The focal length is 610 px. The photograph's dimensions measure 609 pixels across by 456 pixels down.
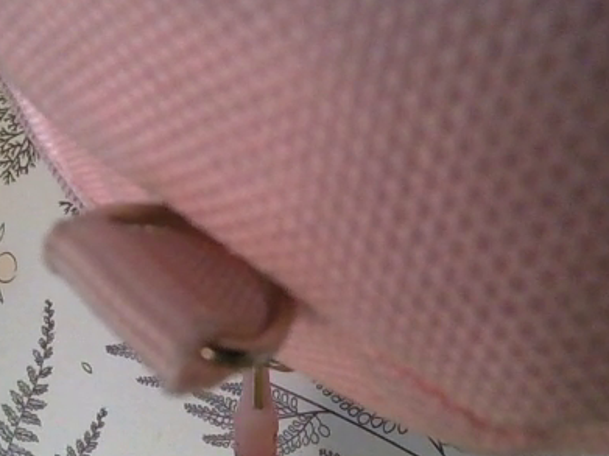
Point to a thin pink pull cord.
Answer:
(253, 439)

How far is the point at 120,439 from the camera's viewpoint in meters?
0.122

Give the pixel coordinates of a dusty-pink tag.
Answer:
(164, 296)

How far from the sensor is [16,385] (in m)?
0.132

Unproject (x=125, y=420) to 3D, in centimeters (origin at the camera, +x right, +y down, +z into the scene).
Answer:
(-3.8, 4.0, 12.2)

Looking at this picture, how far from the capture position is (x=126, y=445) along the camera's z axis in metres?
0.121

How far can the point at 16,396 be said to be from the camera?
13.1 cm

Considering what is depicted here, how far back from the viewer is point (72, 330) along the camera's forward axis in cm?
13.0

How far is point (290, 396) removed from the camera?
0.371 ft

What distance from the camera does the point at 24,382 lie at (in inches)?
5.18

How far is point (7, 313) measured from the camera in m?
0.136

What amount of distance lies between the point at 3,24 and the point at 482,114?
47 mm

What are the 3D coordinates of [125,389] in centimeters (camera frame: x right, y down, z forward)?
(-3.8, 3.4, 12.4)
